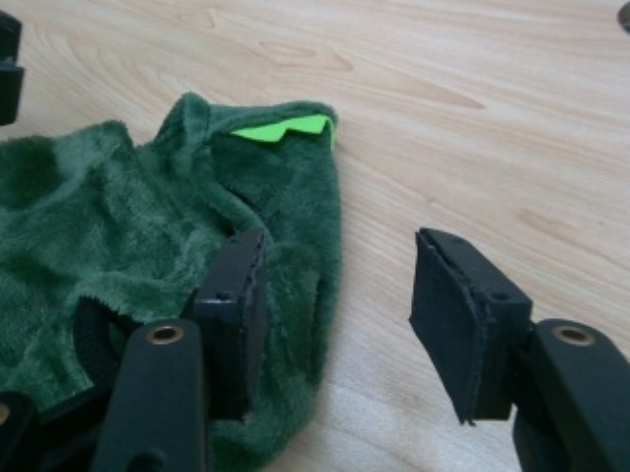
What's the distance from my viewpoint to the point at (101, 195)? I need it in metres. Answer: 0.17 m
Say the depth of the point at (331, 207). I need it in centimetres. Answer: 16 cm
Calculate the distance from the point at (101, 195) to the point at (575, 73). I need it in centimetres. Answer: 23 cm
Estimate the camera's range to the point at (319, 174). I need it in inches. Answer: 6 in
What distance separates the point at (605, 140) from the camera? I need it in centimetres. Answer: 19 cm
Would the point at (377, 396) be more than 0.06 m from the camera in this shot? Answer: Yep
